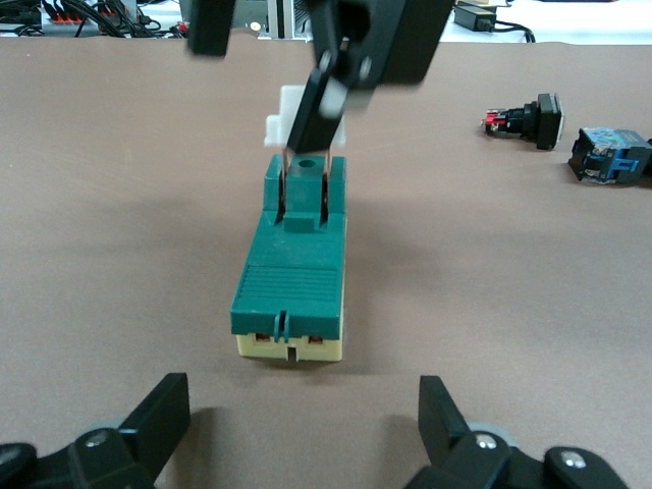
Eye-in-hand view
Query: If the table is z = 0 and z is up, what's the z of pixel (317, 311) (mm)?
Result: 29 mm
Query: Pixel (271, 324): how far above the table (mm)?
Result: 24 mm
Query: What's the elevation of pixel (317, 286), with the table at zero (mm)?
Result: 30 mm
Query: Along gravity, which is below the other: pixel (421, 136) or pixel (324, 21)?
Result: pixel (421, 136)
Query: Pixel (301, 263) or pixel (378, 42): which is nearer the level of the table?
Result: pixel (301, 263)
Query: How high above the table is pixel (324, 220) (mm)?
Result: 29 mm
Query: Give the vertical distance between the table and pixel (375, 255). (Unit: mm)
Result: 0 mm
